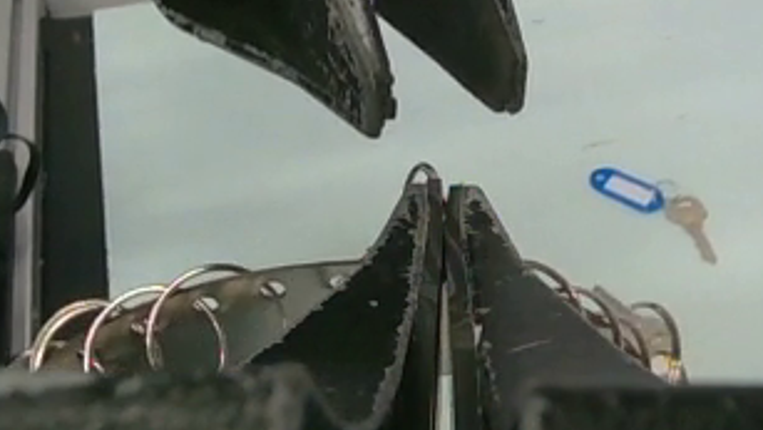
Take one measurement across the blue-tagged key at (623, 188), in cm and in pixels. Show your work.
Actual size ≈ 4.8 cm
Edges: (590, 175), (661, 203)
Apparent size = sqrt((661 - 590)^2 + (203 - 175)^2) = 76 px
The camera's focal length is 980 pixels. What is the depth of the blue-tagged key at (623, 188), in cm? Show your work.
Depth = focal length * actual size / apparent size = 980 * 4.8 / 76 = 61.9 cm
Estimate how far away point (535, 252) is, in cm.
57.2
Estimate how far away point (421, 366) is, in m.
0.08
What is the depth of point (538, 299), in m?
0.10
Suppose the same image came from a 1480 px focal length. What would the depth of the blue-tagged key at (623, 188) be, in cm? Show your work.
Depth = focal length * actual size / apparent size = 1480 * 4.8 / 76 = 93.5 cm
